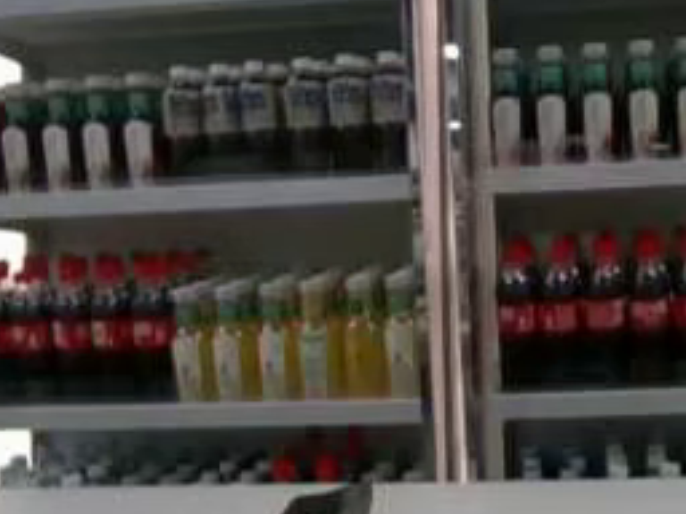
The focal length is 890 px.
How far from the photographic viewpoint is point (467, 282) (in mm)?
1325

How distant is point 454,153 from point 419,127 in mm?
66

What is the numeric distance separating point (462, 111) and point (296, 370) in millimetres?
500

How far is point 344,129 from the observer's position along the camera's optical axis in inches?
58.91

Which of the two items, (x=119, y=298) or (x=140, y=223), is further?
(x=140, y=223)

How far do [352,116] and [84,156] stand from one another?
1.516 feet

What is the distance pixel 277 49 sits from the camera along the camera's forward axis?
5.910 ft

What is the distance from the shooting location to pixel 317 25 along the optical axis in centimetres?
171.3

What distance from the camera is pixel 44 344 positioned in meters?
1.612

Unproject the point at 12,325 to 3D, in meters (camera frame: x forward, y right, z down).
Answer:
(1.625, -0.538, 0.118)

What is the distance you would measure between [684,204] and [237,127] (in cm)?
81.6

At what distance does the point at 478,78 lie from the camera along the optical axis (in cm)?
142.9

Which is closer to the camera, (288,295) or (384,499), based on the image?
(384,499)

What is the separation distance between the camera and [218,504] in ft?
2.264

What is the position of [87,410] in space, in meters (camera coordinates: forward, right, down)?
(1.551, -0.405, 0.254)

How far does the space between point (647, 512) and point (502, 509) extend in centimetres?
10.3

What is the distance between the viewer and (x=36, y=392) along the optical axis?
5.338ft

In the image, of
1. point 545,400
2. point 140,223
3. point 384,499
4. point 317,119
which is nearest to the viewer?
point 384,499

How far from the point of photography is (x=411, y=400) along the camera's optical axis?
1.411 m

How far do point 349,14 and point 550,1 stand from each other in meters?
0.359

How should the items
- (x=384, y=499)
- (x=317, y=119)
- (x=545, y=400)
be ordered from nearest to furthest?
(x=384, y=499) < (x=545, y=400) < (x=317, y=119)

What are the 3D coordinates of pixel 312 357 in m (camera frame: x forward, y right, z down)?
(1.478, -0.043, 0.164)

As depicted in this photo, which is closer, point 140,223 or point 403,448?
point 403,448
